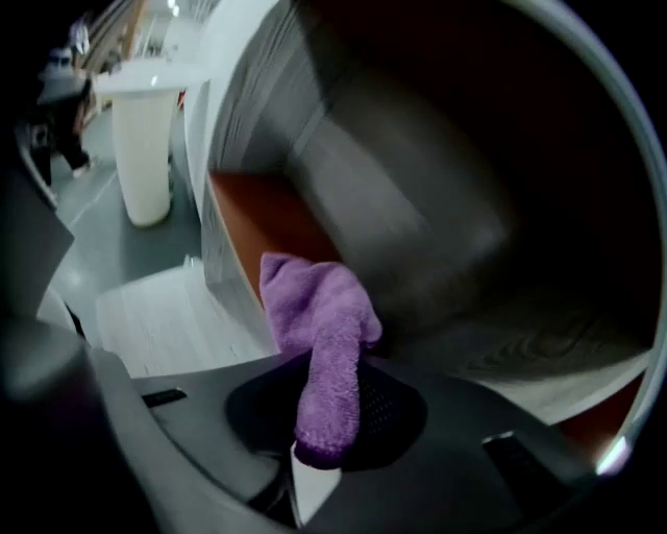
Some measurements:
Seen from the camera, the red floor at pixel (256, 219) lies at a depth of 16.9 cm.
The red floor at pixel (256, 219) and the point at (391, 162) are 16.5 cm apart.
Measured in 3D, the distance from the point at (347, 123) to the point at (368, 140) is 4.4 cm.
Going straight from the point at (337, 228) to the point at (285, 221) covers 7.1 cm.
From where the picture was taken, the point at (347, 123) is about 16.2 cm away.
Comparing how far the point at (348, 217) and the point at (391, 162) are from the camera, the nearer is the point at (391, 162).
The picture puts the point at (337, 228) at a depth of 21.3 cm.
